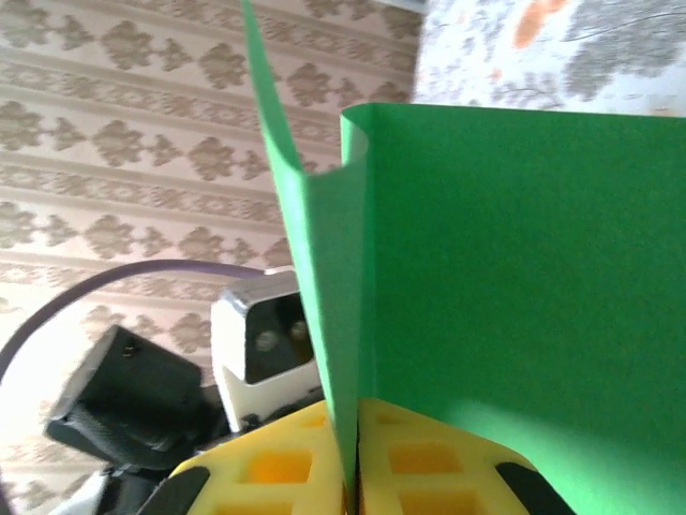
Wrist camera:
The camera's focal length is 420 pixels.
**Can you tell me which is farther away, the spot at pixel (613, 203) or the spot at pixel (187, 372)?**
the spot at pixel (187, 372)

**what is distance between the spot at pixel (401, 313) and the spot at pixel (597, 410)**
0.066 m

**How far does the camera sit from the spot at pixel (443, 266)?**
0.123 m

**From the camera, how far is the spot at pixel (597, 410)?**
0.126 m

